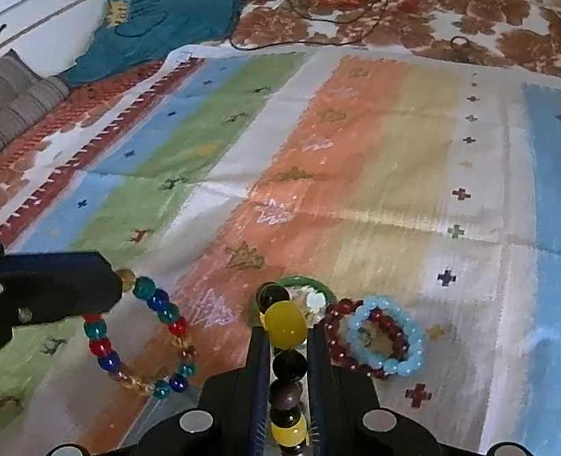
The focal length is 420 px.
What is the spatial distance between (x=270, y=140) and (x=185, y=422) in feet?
1.644

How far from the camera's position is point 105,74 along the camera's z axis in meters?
0.871

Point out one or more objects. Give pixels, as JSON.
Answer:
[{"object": "multicoloured glass-bead bracelet", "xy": [140, 333]}]

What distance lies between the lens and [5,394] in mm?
316

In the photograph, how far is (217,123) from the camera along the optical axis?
24.06 inches

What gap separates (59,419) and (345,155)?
1.383ft

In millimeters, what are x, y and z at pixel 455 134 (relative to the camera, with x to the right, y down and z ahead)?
(226, -123, 503)

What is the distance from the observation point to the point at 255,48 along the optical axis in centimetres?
81.8

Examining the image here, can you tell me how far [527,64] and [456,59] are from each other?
139 mm

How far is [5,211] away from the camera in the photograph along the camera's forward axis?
550mm

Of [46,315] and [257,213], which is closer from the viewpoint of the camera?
[46,315]

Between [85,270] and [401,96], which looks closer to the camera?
[85,270]

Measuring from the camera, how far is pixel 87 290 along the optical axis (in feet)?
0.444

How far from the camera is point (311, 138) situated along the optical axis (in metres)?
0.542

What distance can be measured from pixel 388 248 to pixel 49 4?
113.1 centimetres

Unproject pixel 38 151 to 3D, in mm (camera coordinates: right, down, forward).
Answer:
(-449, -144, 681)

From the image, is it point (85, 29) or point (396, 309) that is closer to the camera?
point (396, 309)

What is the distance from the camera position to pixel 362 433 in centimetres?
7.3
